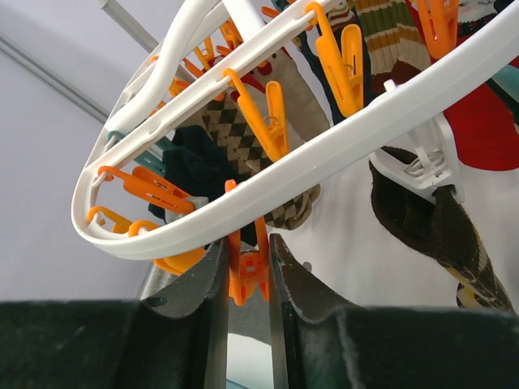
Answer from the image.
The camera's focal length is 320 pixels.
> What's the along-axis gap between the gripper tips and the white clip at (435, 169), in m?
0.021 meters ahead.
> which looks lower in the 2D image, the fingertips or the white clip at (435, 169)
The fingertips are lower in the 2D image.
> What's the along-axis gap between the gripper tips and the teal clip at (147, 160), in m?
0.112 meters ahead.
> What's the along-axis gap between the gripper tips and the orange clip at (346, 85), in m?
0.111 meters ahead.
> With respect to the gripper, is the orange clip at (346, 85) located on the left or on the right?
Right, that's it.
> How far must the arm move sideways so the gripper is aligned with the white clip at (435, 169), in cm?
8.4 centimeters to the right.
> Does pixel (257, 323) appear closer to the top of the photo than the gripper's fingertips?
No.
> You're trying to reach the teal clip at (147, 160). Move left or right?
Left, as far as I can tell.
